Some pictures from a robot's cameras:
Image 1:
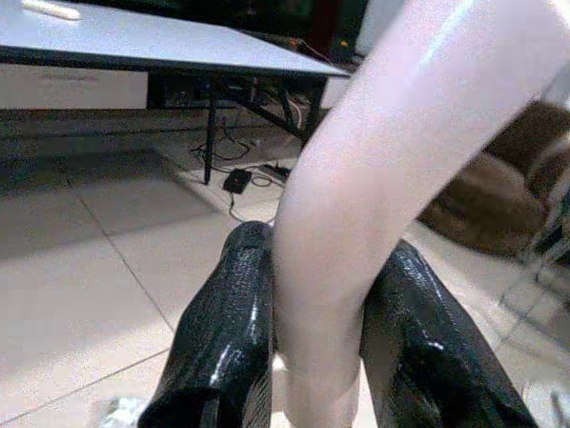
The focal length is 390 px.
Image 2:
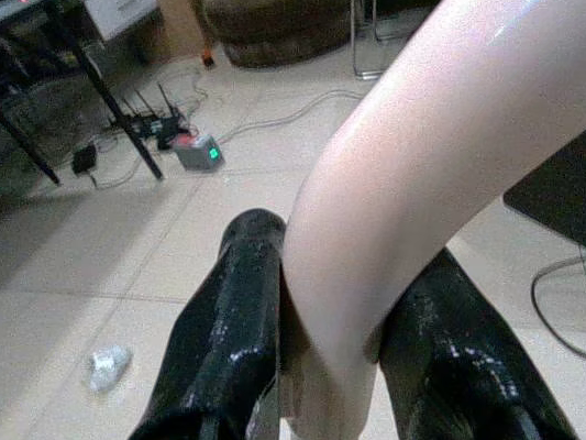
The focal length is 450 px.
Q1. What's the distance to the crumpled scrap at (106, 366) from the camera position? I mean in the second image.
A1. 37.0 in

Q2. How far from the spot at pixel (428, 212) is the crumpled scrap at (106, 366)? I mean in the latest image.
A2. 40.0 in

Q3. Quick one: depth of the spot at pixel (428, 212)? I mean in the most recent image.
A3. 2.4 in

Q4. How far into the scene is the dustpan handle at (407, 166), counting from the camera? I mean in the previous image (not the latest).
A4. 2.3 in

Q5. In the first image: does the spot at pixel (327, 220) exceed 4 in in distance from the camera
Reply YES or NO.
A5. NO

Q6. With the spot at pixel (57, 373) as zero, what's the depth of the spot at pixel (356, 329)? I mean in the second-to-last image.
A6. -28.5 in

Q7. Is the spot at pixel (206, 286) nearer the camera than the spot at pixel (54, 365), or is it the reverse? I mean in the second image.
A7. the spot at pixel (206, 286)

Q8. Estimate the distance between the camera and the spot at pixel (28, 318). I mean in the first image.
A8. 34.9 in

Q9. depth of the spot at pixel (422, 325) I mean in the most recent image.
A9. 2.4 in

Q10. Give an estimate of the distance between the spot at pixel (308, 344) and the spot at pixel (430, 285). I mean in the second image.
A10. 0.9 in

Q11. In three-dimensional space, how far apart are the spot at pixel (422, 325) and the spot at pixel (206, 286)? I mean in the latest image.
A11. 1.2 in

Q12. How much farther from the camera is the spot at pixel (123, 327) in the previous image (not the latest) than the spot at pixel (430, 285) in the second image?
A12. 33.8 in

